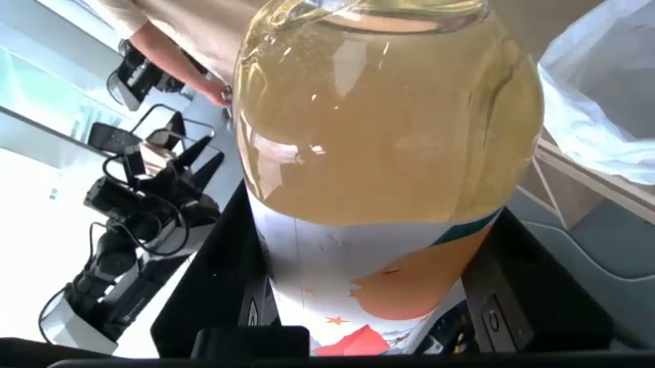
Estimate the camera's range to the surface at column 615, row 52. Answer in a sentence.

As far as I can tell, the surface at column 615, row 52 is 45.9 centimeters from the camera.

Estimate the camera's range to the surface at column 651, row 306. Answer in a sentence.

As far as I can tell, the surface at column 651, row 306 is 80.9 centimeters from the camera.

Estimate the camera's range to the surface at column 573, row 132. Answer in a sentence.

As far as I can tell, the surface at column 573, row 132 is 43.9 centimeters from the camera.

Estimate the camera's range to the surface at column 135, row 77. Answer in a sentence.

As far as I can tell, the surface at column 135, row 77 is 125.8 centimeters from the camera.

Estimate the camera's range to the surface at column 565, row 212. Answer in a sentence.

As far as I can tell, the surface at column 565, row 212 is 98.5 centimeters from the camera.

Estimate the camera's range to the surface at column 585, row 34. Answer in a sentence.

As far as I can tell, the surface at column 585, row 34 is 46.4 centimeters from the camera.

